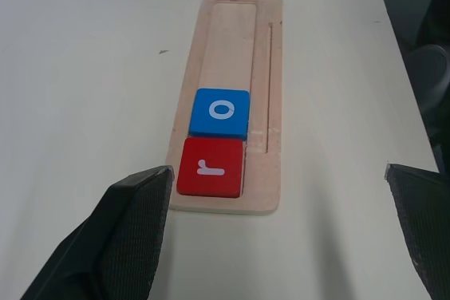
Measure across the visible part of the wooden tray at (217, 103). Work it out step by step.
Real size ~ 5.5 cm
Edges: (179, 103), (281, 104)
Size in the image = sqrt((281 - 179)**2 + (104 - 103)**2) = 102 px
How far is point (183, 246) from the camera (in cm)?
13.5
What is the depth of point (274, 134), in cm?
16.0
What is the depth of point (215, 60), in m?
0.188
